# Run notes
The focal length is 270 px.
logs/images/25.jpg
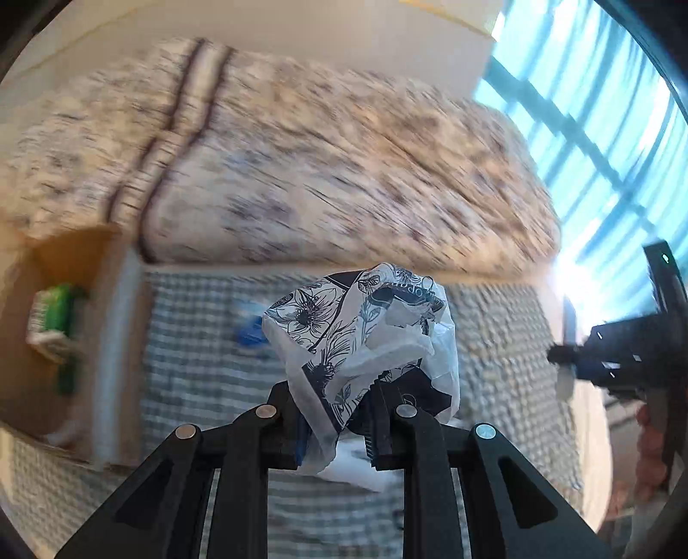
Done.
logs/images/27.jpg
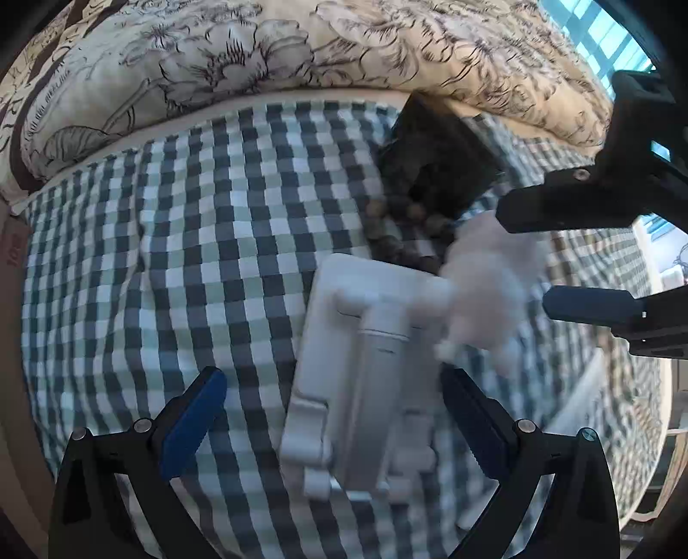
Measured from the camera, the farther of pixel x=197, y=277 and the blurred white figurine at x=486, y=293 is pixel x=197, y=277.
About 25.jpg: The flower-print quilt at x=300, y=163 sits 18 inches from the camera.
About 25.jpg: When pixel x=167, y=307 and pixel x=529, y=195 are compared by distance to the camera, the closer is pixel x=167, y=307.
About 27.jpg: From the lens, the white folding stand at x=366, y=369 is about 4 inches away.
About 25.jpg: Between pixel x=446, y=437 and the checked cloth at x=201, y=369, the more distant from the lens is the checked cloth at x=201, y=369.
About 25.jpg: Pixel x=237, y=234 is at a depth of 14 inches.
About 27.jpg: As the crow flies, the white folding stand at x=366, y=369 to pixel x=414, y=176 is 4 inches.
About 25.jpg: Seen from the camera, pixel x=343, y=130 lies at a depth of 20 inches.
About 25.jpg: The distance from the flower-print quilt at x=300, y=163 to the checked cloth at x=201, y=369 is 16 inches.
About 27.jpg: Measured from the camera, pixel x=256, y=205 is 5 inches away.
